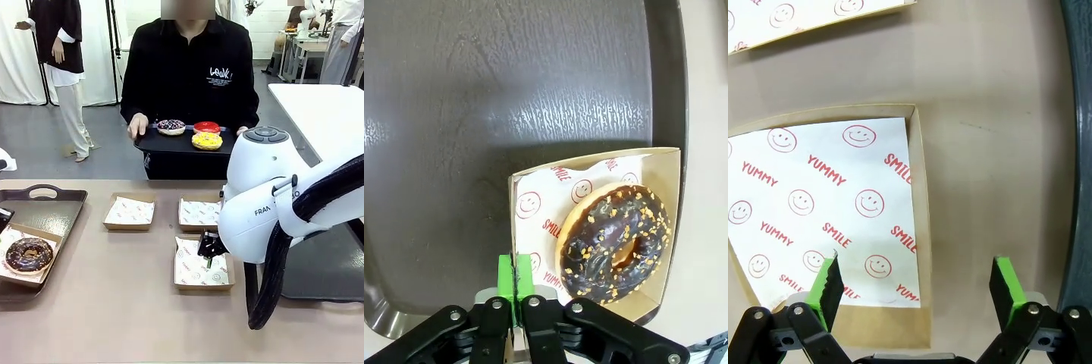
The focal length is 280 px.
1. distance from the point at (644,211) to the chocolate donut near (590,229)? Reply in plain English.
Somewhere around 4.2 cm.
2. how much further is the point at (404,291) than the chocolate donut near (590,229) from the cam
Reply in plain English.
Around 5.9 cm, I think.
3. What distance separates the point at (436,331) from the camera? Reply in plain English.
Roughly 8.4 cm from the viewpoint.
